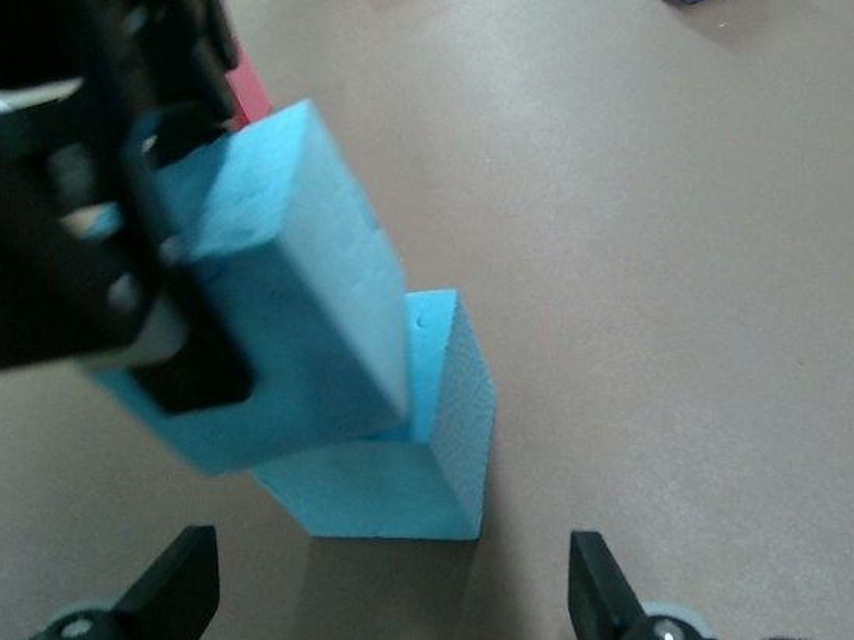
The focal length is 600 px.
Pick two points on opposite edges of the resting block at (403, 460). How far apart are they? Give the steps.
Actual size ~ 7.8 cm
Opposite edges: (336, 537), (485, 367)
Size in pixels = sqrt((485 - 336)**2 + (537 - 367)**2) = 226 px
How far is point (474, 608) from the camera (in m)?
0.181
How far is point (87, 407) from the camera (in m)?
0.295
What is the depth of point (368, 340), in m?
0.136
